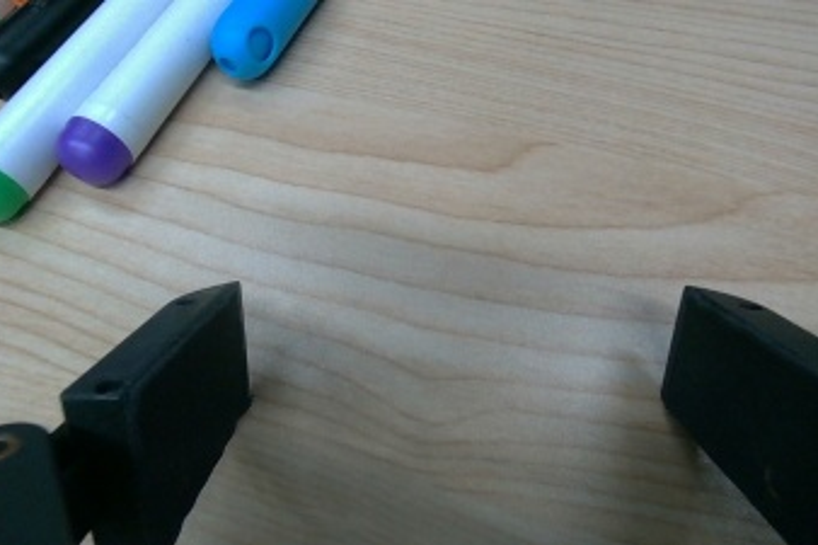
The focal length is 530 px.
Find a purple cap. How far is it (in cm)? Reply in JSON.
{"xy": [95, 158], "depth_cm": 11.7}
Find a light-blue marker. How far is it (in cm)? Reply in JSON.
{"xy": [267, 30], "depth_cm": 13.3}
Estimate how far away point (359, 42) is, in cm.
15.0
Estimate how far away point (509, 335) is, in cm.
10.9
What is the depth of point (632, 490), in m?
0.095
